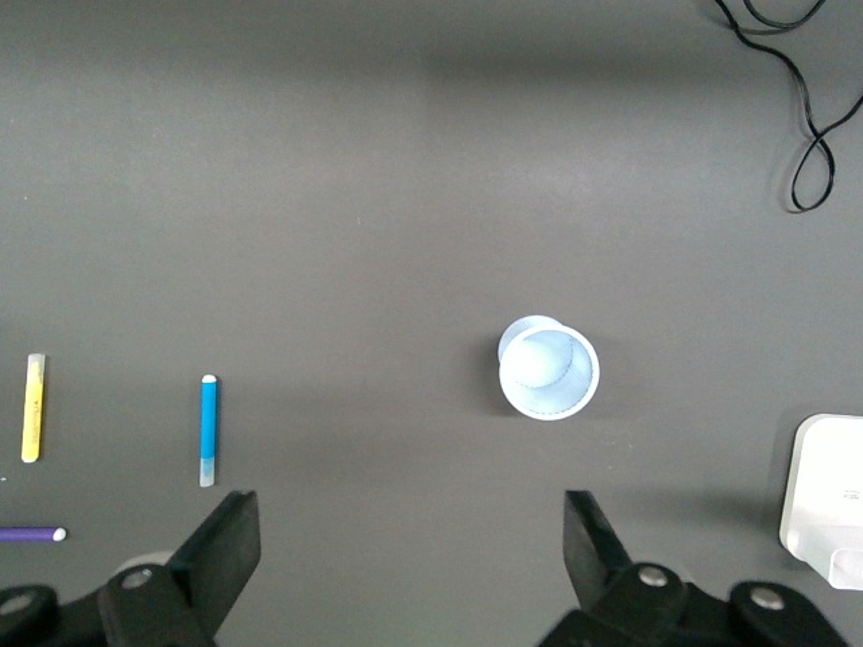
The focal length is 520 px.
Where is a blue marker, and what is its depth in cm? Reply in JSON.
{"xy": [211, 427], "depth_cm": 60.4}
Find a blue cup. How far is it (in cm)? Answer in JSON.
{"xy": [548, 368], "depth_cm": 57.4}
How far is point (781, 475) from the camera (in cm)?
58.1
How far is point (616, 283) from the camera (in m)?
0.559
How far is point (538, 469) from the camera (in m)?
0.596
